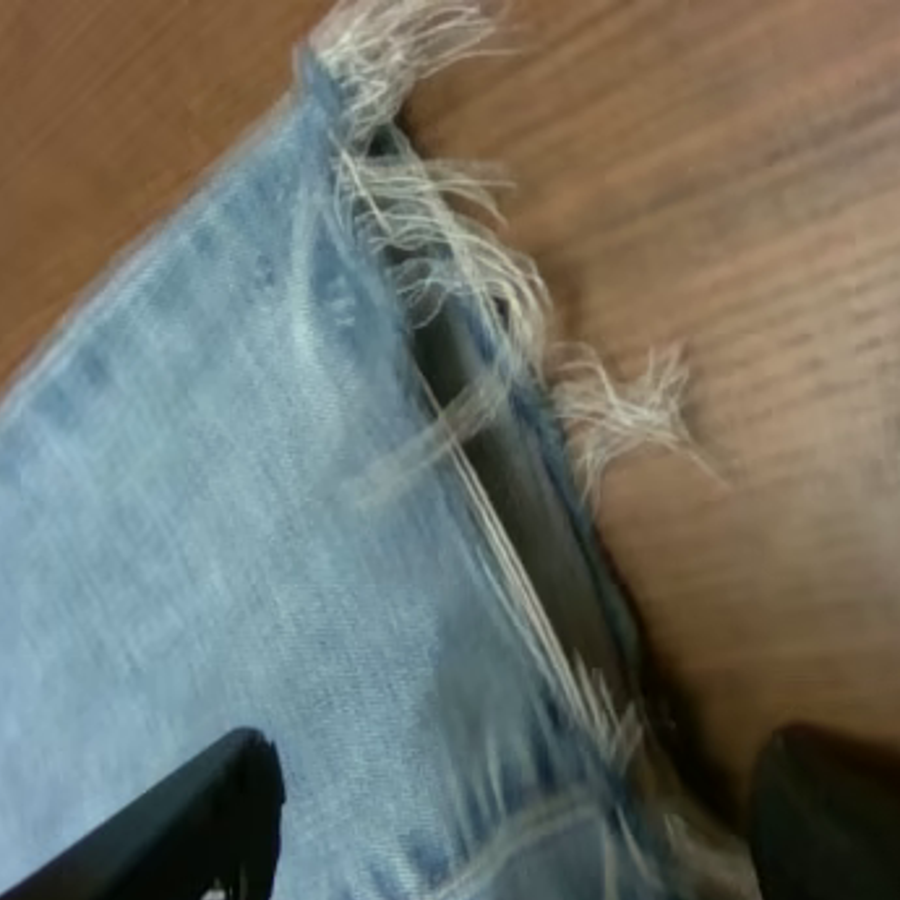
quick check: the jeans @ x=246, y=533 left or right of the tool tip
Left.
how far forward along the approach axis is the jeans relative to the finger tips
2.1 inches.
